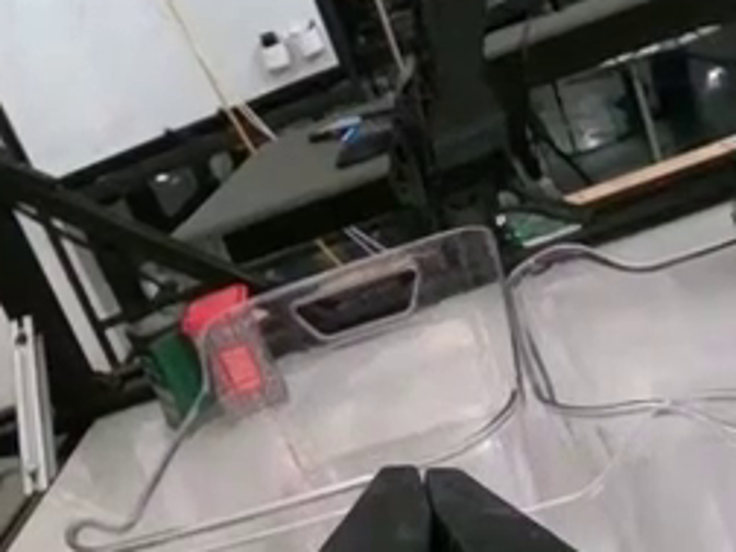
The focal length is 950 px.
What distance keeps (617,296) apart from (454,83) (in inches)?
7.29

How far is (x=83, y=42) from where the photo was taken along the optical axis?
1.606 metres

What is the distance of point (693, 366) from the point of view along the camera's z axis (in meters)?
0.500

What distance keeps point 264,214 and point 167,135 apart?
0.716 meters

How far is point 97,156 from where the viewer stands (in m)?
1.638

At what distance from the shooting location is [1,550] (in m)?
0.588

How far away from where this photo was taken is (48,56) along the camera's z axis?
5.294ft

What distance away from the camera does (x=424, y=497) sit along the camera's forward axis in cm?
9.4

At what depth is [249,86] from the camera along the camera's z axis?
1.596 m

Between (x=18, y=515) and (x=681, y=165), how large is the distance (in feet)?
1.910

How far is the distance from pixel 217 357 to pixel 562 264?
10.64 inches

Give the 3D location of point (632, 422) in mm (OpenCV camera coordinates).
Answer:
(131, 73, 467)

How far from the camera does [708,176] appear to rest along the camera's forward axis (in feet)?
2.513

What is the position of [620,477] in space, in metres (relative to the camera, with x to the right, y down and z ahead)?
(0.114, 0.092, 0.425)

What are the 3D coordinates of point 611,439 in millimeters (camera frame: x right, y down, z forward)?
(118, 80, 458)

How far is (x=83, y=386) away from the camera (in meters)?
0.753
